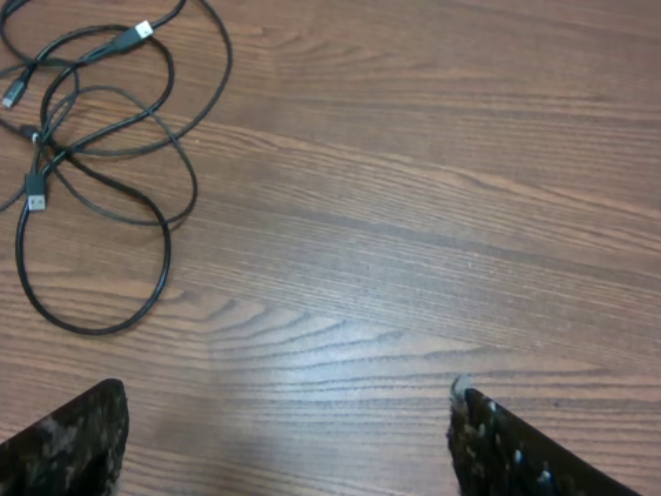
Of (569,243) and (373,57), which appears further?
(373,57)

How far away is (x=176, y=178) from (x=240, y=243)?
8.4 cm

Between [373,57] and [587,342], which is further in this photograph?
[373,57]

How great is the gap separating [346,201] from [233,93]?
154mm

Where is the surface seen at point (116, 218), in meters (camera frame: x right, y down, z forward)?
(-0.183, -0.025, 0.369)

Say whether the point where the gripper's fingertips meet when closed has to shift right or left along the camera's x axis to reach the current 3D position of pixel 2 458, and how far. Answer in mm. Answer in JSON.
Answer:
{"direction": "left", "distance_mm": 36}

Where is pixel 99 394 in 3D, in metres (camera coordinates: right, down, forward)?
(-0.044, 0.028, 0.081)

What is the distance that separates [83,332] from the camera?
1.105 feet

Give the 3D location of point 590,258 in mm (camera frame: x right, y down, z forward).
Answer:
(237, 9, 428)

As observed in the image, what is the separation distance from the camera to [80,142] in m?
0.380

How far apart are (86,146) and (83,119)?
30 millimetres

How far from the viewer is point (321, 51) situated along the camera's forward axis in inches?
17.98

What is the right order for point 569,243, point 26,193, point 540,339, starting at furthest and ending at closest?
point 569,243 > point 540,339 > point 26,193

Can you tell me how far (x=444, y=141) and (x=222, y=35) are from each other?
0.247 meters

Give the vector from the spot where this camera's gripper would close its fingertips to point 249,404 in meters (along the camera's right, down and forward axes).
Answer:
(-0.054, 0.087, 0.247)

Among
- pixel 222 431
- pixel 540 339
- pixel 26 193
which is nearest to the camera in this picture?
pixel 222 431

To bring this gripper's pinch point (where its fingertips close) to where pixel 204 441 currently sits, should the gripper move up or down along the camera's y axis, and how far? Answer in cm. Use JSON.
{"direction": "down", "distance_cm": 11.1}

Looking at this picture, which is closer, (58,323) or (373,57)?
(58,323)

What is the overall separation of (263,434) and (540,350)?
0.241 meters

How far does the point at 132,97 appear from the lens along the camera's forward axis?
407 mm

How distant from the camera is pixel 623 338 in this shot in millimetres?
407

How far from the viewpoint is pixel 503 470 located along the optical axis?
7.8 cm

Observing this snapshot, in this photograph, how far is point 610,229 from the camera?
1.446ft

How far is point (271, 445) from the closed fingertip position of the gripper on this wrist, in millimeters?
269

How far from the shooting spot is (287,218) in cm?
39.4

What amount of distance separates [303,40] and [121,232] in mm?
265

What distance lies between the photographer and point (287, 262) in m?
0.381
